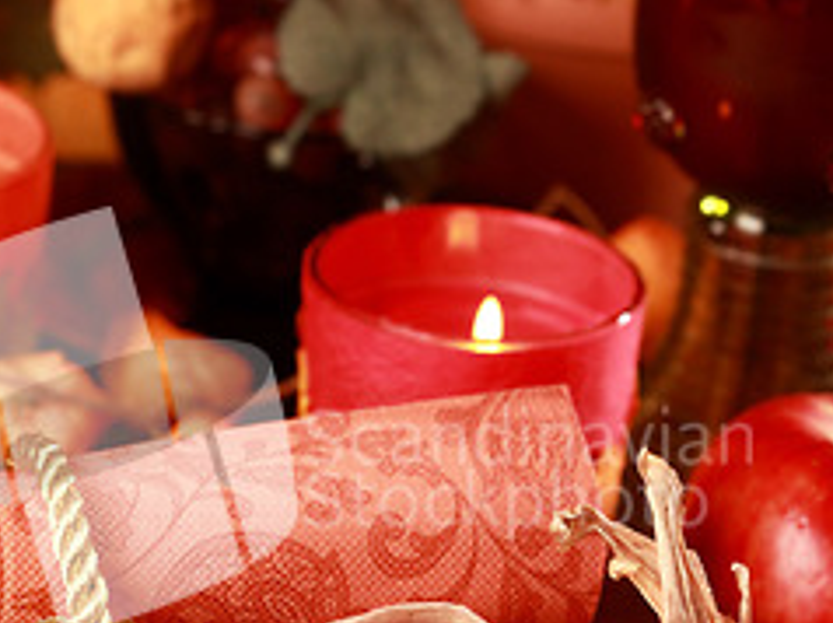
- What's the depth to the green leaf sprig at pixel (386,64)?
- Roughly 78.6 cm from the viewpoint.
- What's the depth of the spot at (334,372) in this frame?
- About 65.3 cm.
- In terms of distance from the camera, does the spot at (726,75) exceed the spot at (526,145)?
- no
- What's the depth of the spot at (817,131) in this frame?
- Looks like 70.9 cm.
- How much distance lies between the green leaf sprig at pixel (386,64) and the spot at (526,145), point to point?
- Roughly 7.8 cm.
